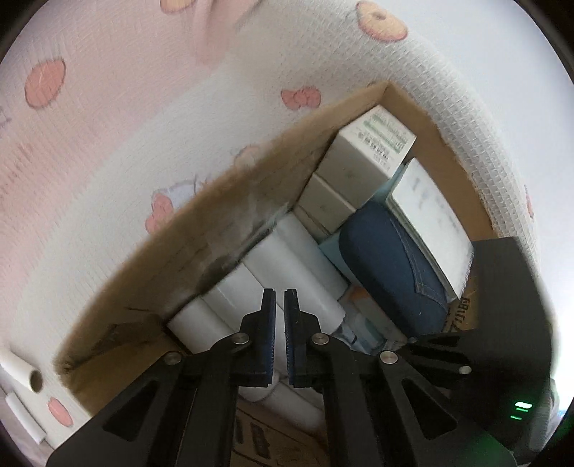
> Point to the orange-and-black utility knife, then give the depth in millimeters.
Orange-and-black utility knife not found.
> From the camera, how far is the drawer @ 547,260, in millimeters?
No drawer visible.
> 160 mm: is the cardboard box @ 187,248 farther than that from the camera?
No.
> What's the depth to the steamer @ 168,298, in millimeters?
No steamer in view.
